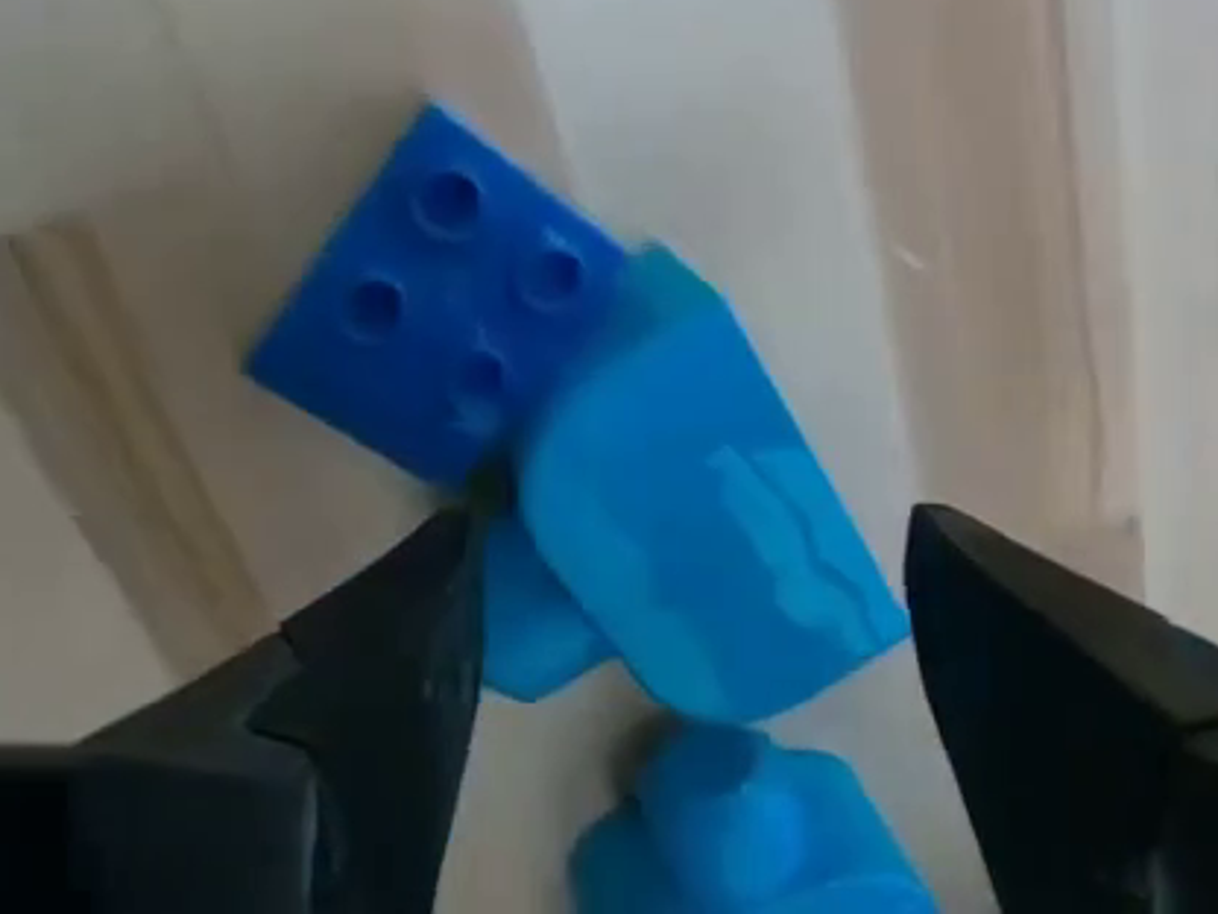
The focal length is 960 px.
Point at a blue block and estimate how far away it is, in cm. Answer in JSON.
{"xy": [449, 303], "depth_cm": 12.2}
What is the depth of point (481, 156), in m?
0.121
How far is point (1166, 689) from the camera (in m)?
0.065
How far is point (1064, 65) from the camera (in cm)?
14.7
